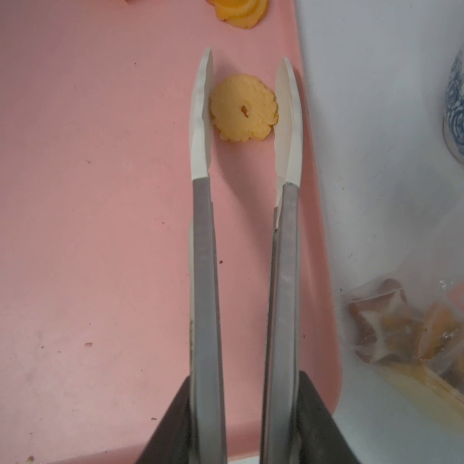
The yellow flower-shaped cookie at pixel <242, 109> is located 5.7 inches from the end effector's fingertips.
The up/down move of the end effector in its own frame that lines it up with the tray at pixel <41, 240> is 1.0 inches up.
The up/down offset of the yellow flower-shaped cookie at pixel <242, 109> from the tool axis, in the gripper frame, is 3.3 inches up.
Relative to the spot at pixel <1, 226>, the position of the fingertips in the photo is lower.
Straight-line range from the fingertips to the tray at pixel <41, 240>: 4.9 inches.
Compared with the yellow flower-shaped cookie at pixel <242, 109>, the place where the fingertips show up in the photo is lower.
